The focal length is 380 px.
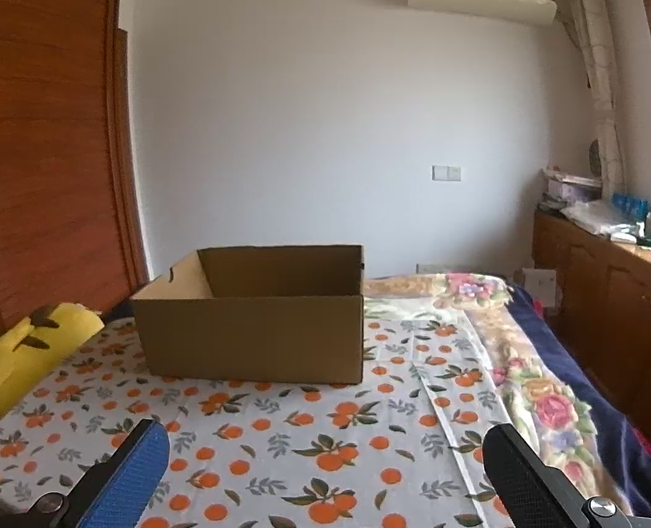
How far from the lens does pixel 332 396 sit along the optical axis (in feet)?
1.451

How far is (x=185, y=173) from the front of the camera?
224.8 centimetres

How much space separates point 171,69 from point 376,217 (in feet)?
5.328

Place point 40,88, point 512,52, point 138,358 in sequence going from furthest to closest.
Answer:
point 512,52, point 40,88, point 138,358

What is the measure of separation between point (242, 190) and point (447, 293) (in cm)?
141.2

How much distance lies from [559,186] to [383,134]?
1054 mm

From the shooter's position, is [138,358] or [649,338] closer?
[138,358]

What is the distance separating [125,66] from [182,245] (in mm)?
1304

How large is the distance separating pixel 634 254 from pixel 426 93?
55.68 inches

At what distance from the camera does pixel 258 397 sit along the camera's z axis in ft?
1.451

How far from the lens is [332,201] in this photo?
2.234m

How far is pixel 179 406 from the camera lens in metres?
0.425

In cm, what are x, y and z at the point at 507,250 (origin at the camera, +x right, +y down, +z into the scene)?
(114.2, -11.2, 220.2)

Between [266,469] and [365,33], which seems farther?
[365,33]

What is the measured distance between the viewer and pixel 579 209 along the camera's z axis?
5.415 ft

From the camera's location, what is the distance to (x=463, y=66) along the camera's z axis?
192.3 centimetres

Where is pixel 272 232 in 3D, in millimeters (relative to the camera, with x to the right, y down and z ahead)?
(-322, -196, 2317)

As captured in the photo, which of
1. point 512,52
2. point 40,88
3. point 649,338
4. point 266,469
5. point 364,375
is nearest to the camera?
point 266,469

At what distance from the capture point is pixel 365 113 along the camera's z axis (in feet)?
6.781

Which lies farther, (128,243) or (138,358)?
(128,243)

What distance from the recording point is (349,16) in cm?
189.3

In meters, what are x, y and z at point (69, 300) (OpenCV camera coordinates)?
(-0.800, 0.087, 0.986)

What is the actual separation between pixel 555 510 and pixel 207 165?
2.399 m
